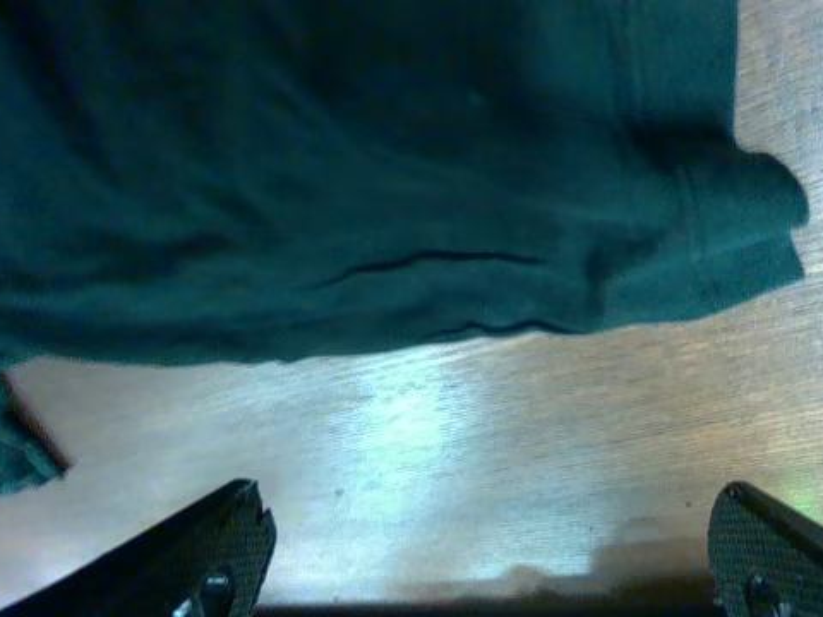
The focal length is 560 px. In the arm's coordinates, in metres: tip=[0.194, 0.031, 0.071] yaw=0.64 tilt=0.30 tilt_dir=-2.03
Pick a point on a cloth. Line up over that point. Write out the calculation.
Cloth: at (266, 180)
Where the gripper would land: (566, 282)
Offset right in the picture ≈ -0.096 m
Offset up in the picture ≈ 0.020 m
Picture right, in the arm's axes = (cos(yaw), sin(yaw)) = (cos(0.64), sin(0.64)) = (0.802, 0.597)
Picture up, in the arm's axes = (-sin(yaw), cos(yaw)) = (-0.597, 0.802)
Move = offset right × picture right + offset up × picture up = -0.096 × (0.802, 0.597) + 0.020 × (-0.597, 0.802) = (-0.089, -0.041) m
Target = tip + move = (0.194, 0.031) + (-0.089, -0.041) = (0.105, -0.010) m
Distance to move = √((-0.089)² + (-0.041)²) = 0.098 m
Lined up to begin with (within 0.02 m)? 0.098 ≥ 0.02, so no
